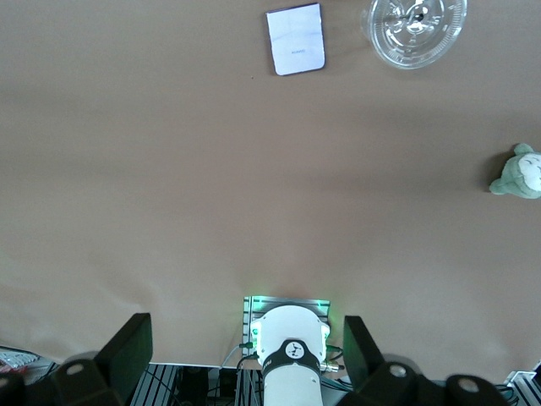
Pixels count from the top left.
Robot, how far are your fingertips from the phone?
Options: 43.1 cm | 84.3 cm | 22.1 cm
43.1 cm
